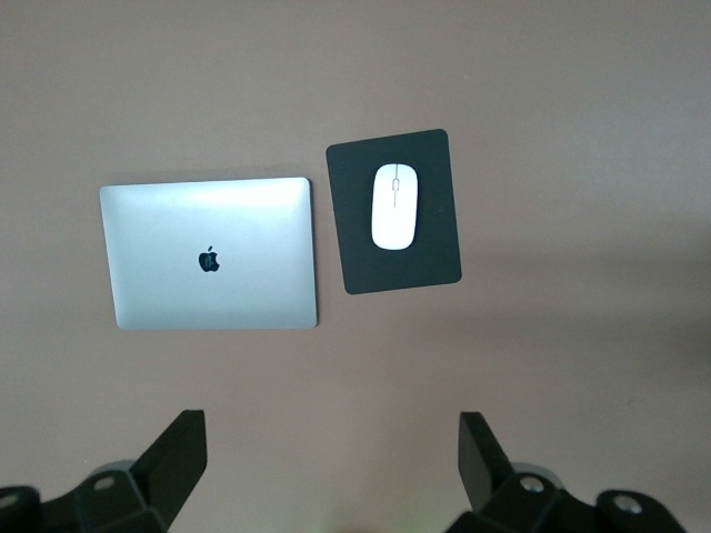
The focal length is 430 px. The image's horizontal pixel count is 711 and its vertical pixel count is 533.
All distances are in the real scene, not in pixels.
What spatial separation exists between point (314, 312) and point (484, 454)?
1.643ft

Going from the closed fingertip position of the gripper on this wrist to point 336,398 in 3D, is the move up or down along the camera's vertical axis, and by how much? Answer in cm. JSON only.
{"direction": "down", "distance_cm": 12.7}

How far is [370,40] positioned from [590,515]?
1.904 feet

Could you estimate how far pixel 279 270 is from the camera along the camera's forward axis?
23.81 inches

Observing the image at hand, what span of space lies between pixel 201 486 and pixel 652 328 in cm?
71.6

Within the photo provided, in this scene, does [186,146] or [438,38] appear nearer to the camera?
[438,38]

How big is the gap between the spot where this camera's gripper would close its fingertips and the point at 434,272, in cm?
45.4

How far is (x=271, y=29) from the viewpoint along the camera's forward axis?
1.844 feet

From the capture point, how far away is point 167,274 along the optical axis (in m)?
0.619

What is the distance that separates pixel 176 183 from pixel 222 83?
15.0 centimetres

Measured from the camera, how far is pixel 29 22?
58.3 centimetres

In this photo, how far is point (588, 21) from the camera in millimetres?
534

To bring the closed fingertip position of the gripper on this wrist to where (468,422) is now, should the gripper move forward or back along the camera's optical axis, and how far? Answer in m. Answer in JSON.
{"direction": "back", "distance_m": 0.020}

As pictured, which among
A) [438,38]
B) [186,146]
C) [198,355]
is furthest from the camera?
[198,355]

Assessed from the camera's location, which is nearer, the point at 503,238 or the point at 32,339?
the point at 503,238

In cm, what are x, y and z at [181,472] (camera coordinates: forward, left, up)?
(13.1, 5.4, -6.2)

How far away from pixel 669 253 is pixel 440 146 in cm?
34.0

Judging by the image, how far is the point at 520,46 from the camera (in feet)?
1.785

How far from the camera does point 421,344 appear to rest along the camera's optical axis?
61.8 cm

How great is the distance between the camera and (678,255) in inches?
22.52

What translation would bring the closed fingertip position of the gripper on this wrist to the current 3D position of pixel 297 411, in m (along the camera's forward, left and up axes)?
(0.485, 0.083, -0.149)

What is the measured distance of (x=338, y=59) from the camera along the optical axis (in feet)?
1.844

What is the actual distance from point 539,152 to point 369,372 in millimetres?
382

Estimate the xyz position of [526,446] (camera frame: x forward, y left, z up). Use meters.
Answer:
(0.633, -0.247, -0.260)

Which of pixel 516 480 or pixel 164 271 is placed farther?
pixel 164 271

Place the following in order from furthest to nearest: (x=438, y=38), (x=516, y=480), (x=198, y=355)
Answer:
1. (x=198, y=355)
2. (x=438, y=38)
3. (x=516, y=480)

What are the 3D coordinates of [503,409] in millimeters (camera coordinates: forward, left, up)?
(625, -211, -201)
